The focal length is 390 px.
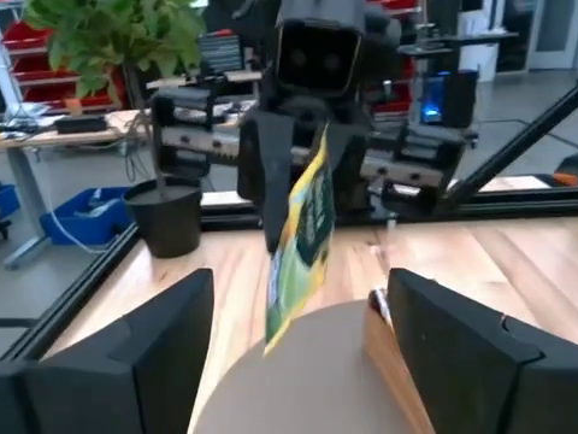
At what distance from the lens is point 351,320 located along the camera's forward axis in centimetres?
42.9

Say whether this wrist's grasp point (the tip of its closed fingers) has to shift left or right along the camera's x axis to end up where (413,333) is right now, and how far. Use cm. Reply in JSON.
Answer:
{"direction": "right", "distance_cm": 2.5}

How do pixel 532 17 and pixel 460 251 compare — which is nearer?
pixel 460 251

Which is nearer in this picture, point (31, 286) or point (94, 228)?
point (31, 286)

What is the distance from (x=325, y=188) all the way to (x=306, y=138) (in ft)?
0.309

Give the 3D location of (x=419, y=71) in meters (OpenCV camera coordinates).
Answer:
(1.158, -1.293, 3.536)

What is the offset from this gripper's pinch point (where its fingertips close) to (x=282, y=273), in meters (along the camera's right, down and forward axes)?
(-0.007, 0.001, 0.038)

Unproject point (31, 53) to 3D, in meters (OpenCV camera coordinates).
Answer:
(-2.459, -1.561, 3.574)

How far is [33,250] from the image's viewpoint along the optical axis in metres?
2.416

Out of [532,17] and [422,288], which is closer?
[422,288]

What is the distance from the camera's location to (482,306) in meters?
0.082

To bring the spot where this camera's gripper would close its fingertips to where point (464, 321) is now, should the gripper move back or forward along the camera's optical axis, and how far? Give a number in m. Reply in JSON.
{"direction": "back", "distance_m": 0.035}

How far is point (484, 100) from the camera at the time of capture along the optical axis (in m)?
4.326

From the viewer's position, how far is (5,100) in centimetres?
445.1

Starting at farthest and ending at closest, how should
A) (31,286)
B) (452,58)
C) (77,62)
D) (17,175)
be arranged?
(452,58)
(17,175)
(31,286)
(77,62)

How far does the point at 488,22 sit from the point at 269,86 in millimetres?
4041

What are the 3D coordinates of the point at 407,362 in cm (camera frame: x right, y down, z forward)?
(2.9, 3.6, 9.7)

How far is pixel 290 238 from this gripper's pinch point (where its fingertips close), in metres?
0.045

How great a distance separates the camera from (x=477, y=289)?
46.6cm

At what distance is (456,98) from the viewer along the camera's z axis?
350.2 cm

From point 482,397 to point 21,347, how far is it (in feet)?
1.524

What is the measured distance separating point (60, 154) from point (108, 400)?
14.812 ft

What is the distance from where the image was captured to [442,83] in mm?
3467

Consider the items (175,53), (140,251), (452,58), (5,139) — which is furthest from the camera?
(452,58)

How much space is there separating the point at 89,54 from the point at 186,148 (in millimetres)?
332

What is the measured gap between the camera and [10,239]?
8.616 feet

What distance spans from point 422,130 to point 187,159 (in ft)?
0.475
